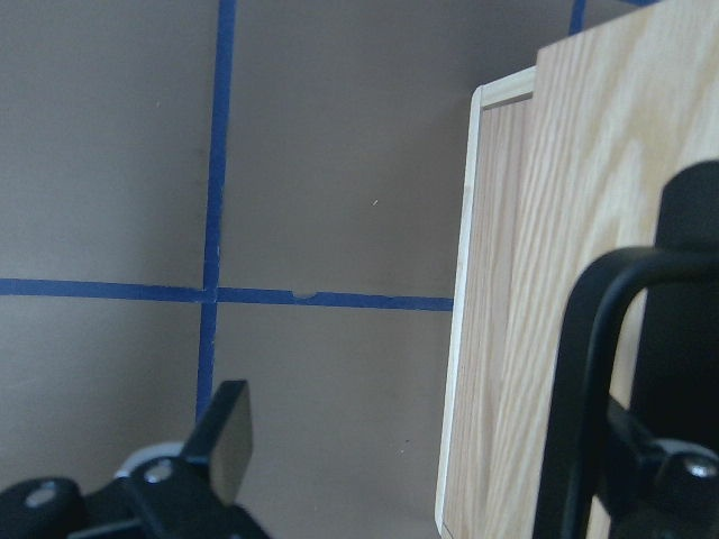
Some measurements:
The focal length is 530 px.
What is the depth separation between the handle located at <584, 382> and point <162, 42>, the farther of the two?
18.2 cm
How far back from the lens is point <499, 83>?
32.6 cm
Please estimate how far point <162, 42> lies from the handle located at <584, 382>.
29.8 cm
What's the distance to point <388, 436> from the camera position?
38.6 cm
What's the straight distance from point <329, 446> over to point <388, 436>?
4.3 cm
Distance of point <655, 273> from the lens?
12.6 cm
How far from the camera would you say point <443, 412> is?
39.3 cm
